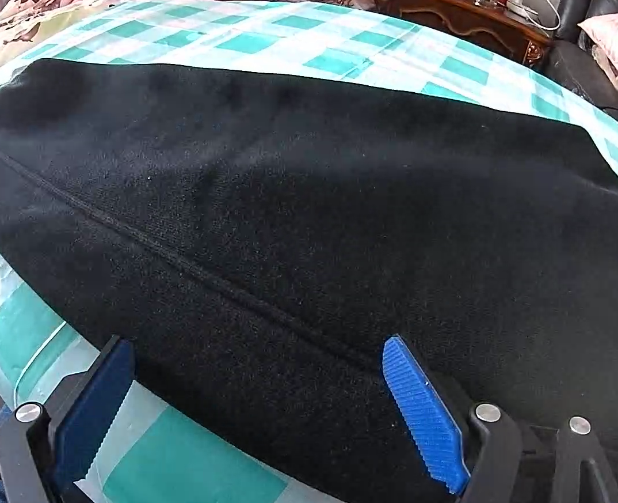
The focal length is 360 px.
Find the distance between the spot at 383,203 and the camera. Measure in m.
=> 0.184 m.
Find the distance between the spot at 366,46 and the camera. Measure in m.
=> 0.363 m.
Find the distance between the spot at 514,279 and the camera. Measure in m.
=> 0.163 m.
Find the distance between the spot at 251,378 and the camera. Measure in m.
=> 0.126 m.
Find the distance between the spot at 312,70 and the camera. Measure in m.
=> 0.306 m.
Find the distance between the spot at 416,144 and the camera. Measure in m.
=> 0.215 m.
